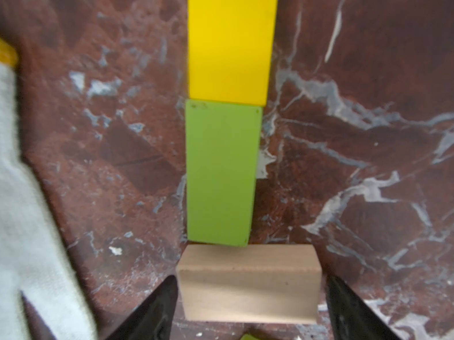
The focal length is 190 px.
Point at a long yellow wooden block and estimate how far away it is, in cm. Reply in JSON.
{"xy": [255, 283], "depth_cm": 8.0}
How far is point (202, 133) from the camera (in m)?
0.063
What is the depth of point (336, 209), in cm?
8.3
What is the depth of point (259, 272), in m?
0.078
